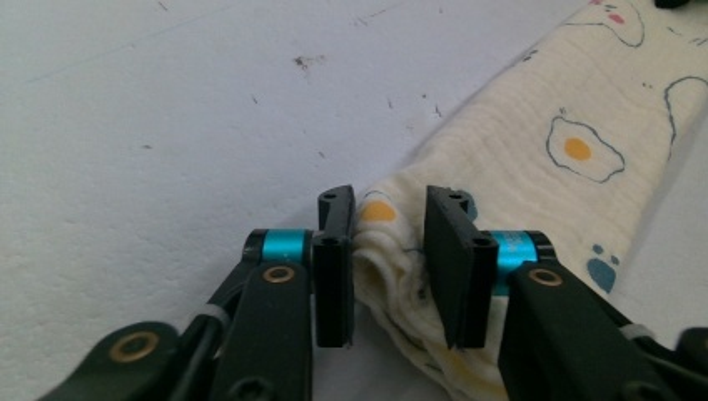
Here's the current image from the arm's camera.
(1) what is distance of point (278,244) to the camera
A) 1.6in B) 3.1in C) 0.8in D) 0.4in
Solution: B)
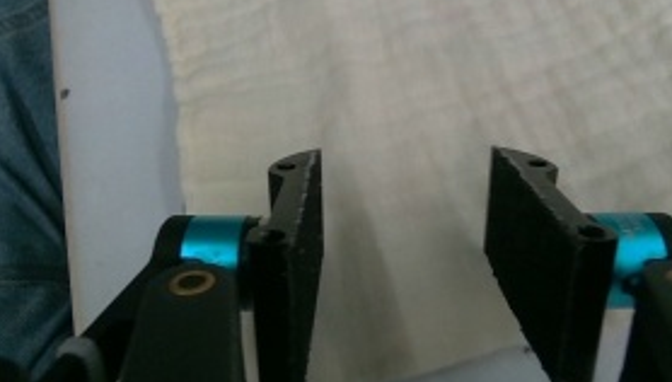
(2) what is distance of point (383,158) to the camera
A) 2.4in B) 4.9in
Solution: B)
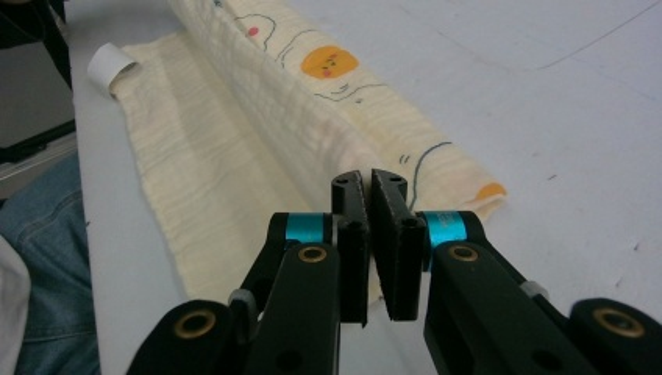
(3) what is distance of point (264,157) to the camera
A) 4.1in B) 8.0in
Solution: B)
